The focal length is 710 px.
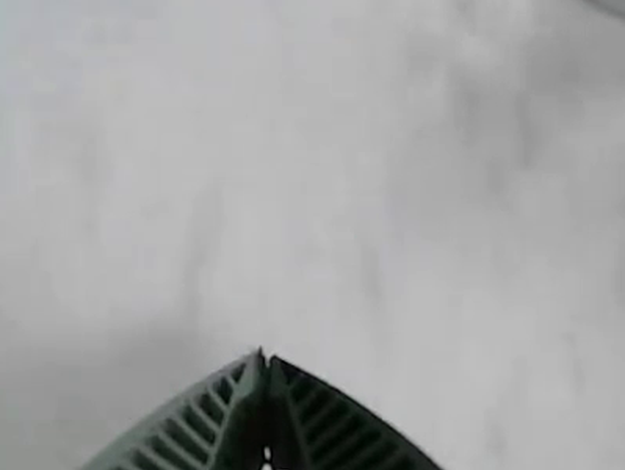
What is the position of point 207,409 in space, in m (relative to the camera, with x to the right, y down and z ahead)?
(-0.016, 0.027, 0.110)

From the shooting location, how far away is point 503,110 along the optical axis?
5.67 inches

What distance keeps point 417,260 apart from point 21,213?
7.9 centimetres

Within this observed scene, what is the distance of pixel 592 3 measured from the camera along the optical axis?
0.147 meters

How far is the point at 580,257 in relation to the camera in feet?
0.462

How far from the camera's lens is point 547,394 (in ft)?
0.453

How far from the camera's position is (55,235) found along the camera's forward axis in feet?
0.457

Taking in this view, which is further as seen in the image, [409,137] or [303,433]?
[409,137]

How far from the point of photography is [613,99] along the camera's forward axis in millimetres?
145

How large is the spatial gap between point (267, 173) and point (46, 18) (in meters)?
0.055

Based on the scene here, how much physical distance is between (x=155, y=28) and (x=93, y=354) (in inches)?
2.62

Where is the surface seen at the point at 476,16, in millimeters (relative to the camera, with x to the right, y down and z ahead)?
(33, -44, 146)

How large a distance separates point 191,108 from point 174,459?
72 mm

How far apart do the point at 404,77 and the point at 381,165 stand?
1.9 cm

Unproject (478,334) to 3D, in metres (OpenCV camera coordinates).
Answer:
(0.032, 0.019, 0.139)

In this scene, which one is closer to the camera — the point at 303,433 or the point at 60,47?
the point at 303,433

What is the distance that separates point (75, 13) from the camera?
14.5cm

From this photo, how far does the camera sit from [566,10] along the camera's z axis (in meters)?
0.147

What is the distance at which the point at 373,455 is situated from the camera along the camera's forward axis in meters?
0.099

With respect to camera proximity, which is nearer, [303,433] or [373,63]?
[303,433]

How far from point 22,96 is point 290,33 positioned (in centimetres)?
5.6
